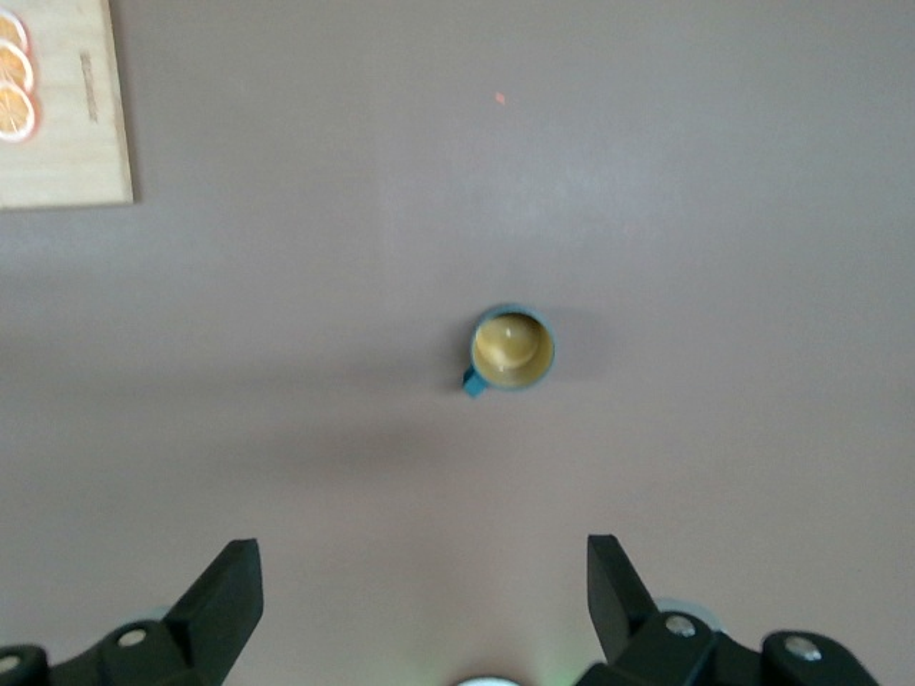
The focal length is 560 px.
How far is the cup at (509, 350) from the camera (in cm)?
62.1
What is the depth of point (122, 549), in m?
0.681
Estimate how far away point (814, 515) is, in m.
0.649
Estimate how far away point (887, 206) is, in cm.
59.4
